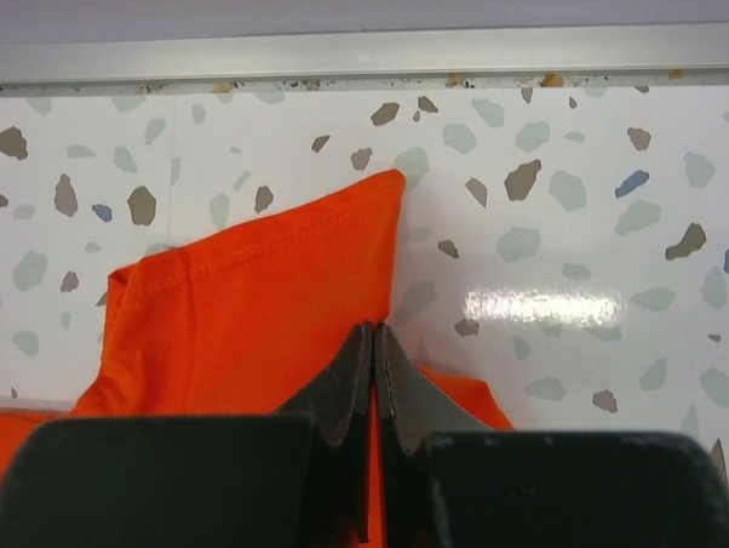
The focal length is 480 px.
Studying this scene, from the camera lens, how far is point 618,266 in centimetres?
20.0

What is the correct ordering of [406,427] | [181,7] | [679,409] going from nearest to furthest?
[406,427] < [679,409] < [181,7]

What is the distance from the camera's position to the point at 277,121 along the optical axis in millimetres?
223

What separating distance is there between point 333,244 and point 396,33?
103 mm

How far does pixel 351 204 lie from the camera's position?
21.1cm

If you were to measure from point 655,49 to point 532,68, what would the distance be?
2.14 inches

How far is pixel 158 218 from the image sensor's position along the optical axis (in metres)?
0.228

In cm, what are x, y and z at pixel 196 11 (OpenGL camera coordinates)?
(-7.6, 11.9, -21.8)

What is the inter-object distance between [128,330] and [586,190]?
21.2cm

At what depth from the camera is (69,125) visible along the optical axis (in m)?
0.236

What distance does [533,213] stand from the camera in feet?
0.676

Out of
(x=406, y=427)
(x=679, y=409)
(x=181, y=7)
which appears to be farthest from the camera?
(x=181, y=7)

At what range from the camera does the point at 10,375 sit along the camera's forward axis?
0.235 m

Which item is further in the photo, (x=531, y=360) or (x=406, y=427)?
(x=531, y=360)

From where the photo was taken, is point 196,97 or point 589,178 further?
point 196,97

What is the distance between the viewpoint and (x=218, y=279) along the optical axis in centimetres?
21.9

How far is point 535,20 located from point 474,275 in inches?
4.60

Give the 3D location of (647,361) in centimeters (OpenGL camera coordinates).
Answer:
(12.0, -3.7, -19.7)

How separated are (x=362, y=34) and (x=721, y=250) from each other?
0.185 m

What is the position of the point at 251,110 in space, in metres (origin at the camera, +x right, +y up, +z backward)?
(-0.053, 0.076, -0.225)

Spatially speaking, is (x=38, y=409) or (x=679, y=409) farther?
(x=38, y=409)

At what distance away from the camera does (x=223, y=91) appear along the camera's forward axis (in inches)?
9.15

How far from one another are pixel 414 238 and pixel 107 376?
155 mm
